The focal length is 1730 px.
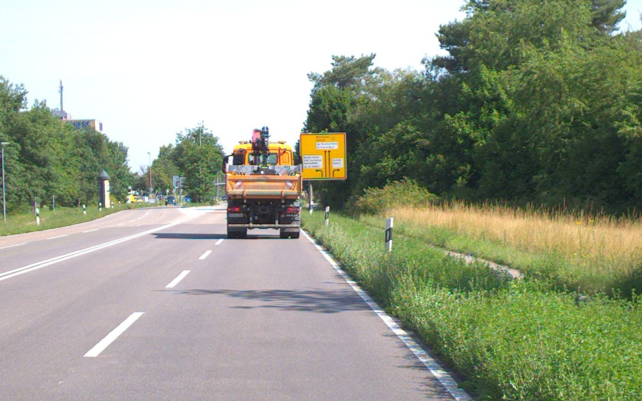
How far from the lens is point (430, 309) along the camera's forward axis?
18.3 meters

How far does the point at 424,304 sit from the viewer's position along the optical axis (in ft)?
67.8

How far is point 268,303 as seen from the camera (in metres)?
23.9

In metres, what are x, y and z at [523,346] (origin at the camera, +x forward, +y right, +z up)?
(12.74, 1.49, -1.06)

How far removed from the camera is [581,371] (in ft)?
32.3

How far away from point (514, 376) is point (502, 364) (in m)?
0.13

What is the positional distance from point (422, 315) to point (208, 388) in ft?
22.2

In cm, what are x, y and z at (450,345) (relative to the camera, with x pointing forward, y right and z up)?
(1636, 123, -136)

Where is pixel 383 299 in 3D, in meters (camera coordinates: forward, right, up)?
(24.93, 0.90, -1.41)

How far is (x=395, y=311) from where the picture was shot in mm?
22199

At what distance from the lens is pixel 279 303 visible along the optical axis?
2395 centimetres

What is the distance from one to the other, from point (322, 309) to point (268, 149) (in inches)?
1566

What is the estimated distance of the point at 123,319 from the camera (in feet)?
68.0

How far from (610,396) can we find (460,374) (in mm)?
5506

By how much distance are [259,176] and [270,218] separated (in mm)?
1638

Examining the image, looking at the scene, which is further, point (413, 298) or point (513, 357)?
point (413, 298)

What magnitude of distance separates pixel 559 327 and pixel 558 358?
193 centimetres

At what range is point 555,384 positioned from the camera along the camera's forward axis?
10.4 meters

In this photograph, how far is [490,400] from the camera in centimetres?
1268
